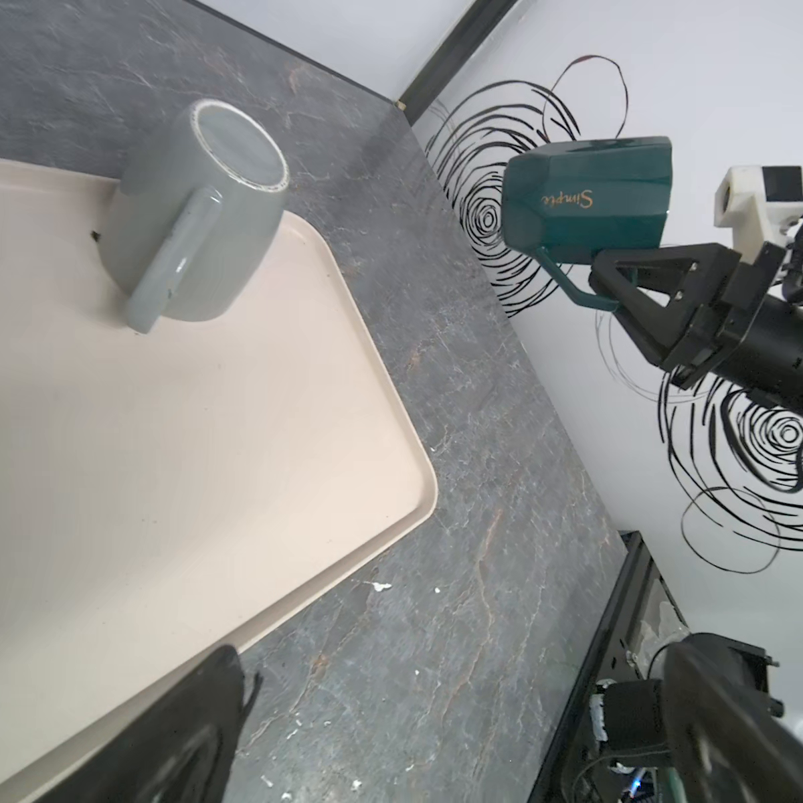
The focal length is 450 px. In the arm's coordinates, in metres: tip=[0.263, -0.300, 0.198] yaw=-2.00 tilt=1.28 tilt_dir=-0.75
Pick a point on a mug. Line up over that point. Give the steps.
Mug: pixel (199, 199)
Spot straight below the gripper: (147, 724)
Gap right in the image ≈ -0.081 m, ignoring height (the point only appears right of the landing spot because of the viewpoint)
Gap up in the image ≈ 0.195 m
Image right, in the arm's axes = (cos(yaw), sin(yaw)) = (cos(-2.00), sin(-2.00)) = (-0.416, -0.909)
Image up, in the arm's axes = (-sin(yaw), cos(yaw)) = (0.909, -0.416)
Move = gap right × image right + gap up × image up = -0.081 × (-0.416, -0.909) + 0.195 × (0.909, -0.416) = (0.211, -0.007) m
Target = tip + move = (0.263, -0.300) + (0.211, -0.007) = (0.474, -0.307) m
Length of the move = √(0.211² + (-0.007)²) = 0.211 m
Lined up to begin with (within 0.02 m)? 0.211 ≥ 0.02, so no
